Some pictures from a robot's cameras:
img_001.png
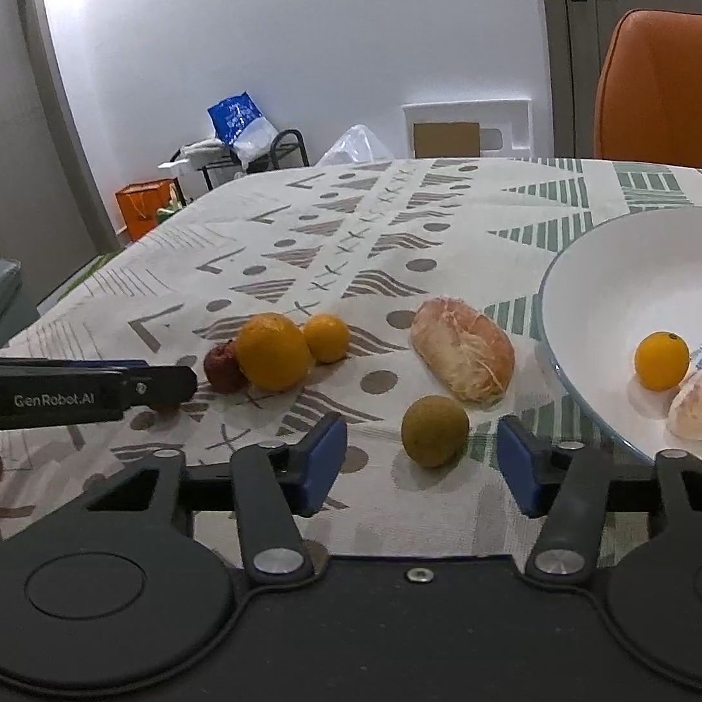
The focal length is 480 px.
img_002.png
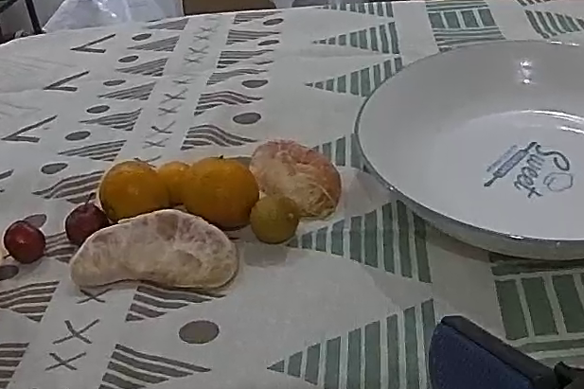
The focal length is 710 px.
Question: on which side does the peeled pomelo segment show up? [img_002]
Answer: Left.

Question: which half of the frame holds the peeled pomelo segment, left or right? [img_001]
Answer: Right.

